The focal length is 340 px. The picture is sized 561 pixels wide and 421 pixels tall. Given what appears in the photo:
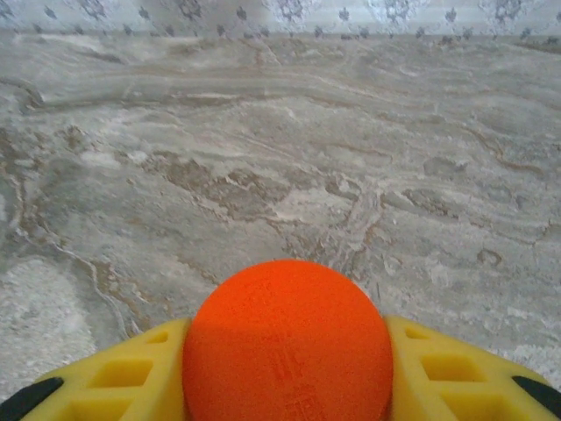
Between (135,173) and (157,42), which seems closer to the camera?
(135,173)

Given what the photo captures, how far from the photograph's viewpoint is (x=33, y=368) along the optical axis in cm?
18.5

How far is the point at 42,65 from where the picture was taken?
366 mm

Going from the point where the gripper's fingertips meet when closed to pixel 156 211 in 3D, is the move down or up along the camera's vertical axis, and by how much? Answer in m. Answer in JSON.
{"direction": "up", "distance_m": 0.035}

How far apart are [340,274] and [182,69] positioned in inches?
12.95

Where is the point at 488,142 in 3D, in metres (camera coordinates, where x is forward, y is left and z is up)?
(0.276, -0.168, 0.056)

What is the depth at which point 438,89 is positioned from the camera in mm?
320

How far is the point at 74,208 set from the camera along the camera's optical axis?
0.249m

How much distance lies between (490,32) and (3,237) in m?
0.505

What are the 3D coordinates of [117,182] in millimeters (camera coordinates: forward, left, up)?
(263, 126, 22)

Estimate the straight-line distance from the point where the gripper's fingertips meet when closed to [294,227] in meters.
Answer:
0.143

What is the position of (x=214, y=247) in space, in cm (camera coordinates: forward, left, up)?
(22.6, 4.4, -2.4)

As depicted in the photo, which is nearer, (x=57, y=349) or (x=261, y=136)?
(x=57, y=349)

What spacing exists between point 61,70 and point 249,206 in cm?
27.9

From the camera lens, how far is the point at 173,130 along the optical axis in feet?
0.973

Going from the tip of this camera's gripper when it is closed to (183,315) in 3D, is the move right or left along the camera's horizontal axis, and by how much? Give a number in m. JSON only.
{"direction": "left", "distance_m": 0.058}

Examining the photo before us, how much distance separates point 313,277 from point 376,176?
0.184 m

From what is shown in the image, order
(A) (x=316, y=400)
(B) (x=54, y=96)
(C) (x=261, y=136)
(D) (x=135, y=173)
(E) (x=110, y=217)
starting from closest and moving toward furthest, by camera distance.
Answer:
1. (A) (x=316, y=400)
2. (E) (x=110, y=217)
3. (D) (x=135, y=173)
4. (C) (x=261, y=136)
5. (B) (x=54, y=96)

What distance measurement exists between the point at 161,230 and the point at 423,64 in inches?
11.80

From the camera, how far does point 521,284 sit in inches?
8.05

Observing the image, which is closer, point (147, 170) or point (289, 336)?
point (289, 336)

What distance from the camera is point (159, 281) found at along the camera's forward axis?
0.213 metres

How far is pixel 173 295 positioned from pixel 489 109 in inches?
11.90

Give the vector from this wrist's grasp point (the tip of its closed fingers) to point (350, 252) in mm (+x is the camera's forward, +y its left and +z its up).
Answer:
(128, -43, 9)

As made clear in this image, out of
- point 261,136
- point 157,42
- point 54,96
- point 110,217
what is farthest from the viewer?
point 157,42

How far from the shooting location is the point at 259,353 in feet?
0.257

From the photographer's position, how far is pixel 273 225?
0.235 meters
